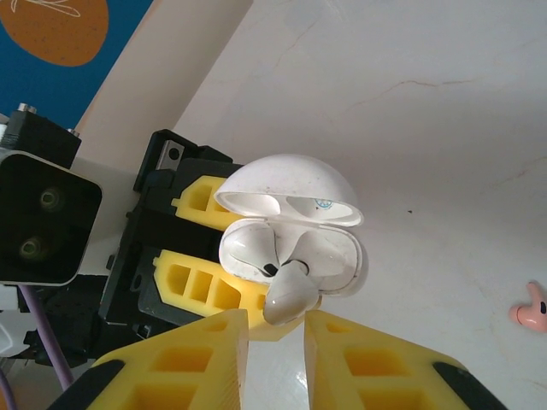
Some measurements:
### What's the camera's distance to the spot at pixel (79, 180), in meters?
It's 0.124 meters away.

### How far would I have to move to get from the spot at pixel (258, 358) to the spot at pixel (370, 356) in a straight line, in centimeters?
Roughly 30.6 centimeters.

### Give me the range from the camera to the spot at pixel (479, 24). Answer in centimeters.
It's roughly 33.2 centimeters from the lens.

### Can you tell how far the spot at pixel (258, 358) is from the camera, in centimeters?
34.6 centimeters from the camera.

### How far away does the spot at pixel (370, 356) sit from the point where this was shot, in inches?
2.8 inches.

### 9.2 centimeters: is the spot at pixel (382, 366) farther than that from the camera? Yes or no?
no

